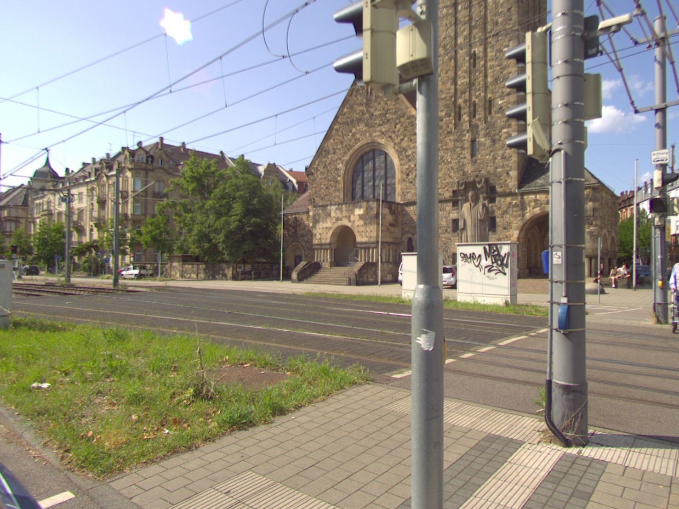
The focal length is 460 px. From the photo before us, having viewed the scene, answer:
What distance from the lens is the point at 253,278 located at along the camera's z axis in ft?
155

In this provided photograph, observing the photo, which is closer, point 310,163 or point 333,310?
point 333,310

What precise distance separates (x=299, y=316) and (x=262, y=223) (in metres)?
33.4

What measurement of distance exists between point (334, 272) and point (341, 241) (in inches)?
203

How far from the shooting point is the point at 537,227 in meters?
36.2

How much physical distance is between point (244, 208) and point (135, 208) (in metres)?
35.3

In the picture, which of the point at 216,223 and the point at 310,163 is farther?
the point at 216,223

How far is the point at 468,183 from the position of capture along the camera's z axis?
35271mm

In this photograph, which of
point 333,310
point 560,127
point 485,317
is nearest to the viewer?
point 560,127

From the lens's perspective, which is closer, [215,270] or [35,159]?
[35,159]

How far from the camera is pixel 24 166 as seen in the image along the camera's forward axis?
77.4ft

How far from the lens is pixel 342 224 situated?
130 ft

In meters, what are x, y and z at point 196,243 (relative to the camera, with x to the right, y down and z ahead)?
(-14.22, -1.08, 46.68)

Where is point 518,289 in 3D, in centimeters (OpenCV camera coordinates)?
(586, 111, 1475)

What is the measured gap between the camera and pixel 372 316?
12.9 metres

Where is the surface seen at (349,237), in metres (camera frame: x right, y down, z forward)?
(0.94, -1.57, 43.07)

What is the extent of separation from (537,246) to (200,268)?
33160mm

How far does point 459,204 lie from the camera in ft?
118

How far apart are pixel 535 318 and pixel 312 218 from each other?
103 feet

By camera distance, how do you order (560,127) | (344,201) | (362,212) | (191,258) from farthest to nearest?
(191,258) → (344,201) → (362,212) → (560,127)

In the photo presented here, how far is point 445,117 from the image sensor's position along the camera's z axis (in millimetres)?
2231

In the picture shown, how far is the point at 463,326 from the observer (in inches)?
422

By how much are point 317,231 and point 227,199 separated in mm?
13303
